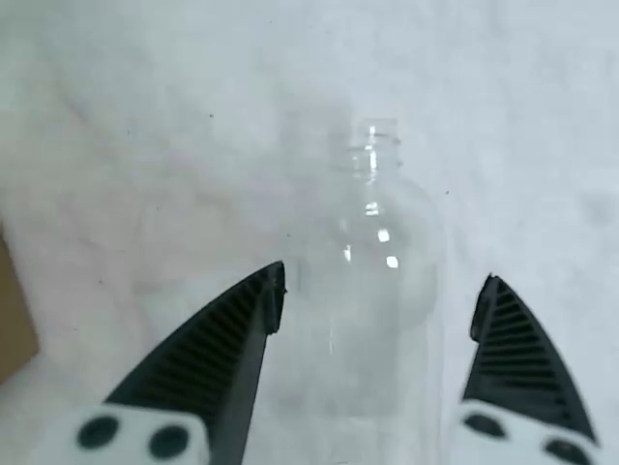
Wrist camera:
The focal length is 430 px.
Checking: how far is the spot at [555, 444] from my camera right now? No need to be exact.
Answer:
7cm
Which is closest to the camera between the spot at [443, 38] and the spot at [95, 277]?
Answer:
The spot at [443, 38]
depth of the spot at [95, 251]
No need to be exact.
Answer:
15cm
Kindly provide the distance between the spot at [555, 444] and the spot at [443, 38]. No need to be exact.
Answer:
11cm
